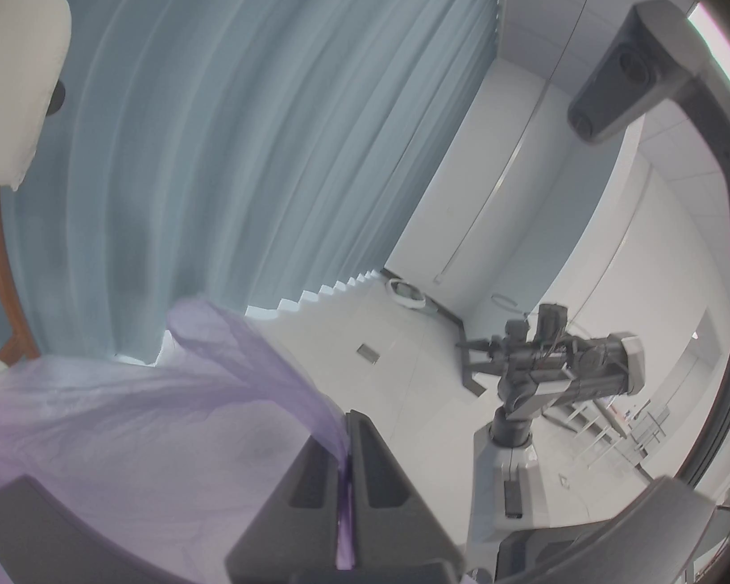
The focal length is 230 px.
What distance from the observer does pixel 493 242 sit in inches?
82.35

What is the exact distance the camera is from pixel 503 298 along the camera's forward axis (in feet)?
5.545

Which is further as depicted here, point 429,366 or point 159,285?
point 429,366

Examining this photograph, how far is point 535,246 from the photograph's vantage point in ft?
5.183

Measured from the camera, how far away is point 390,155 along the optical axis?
1.093m

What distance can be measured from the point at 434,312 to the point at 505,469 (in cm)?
192.1

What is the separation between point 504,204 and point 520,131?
0.736 m

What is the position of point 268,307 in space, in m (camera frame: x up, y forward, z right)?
(-0.074, 1.046, -0.463)

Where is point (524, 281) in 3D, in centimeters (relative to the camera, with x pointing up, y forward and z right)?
(8.0, 147.3, 113.4)

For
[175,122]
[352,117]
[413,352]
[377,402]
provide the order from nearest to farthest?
[175,122], [352,117], [377,402], [413,352]

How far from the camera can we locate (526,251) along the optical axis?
67.59 inches

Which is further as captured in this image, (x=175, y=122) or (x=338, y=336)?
(x=338, y=336)

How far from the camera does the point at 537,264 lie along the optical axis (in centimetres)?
140.3

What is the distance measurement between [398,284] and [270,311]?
1.430m

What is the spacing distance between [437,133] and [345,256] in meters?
1.155

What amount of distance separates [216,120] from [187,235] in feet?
0.984

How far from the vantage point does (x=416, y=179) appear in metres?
1.650

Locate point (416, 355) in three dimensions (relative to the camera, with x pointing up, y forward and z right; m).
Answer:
(-0.398, 1.429, 0.330)

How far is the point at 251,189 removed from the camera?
606 millimetres

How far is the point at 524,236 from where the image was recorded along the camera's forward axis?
6.392 feet

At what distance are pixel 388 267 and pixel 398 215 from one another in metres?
0.715

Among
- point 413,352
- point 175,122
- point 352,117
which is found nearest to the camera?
point 175,122
